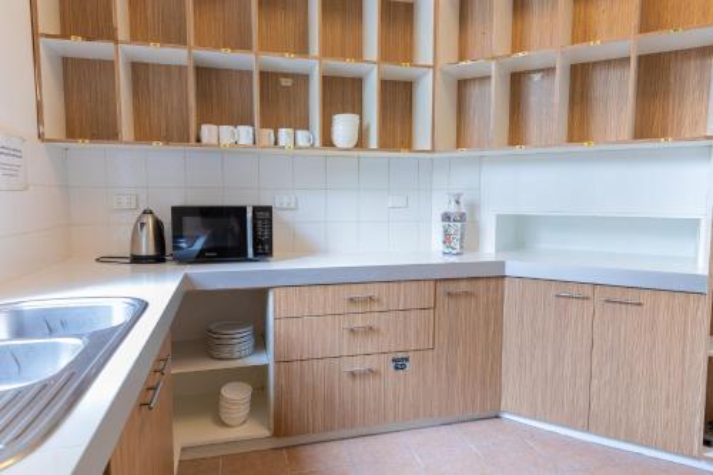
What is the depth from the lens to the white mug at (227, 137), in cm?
203.5
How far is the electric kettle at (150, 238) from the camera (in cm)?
200.6
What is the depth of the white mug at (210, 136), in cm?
203.3
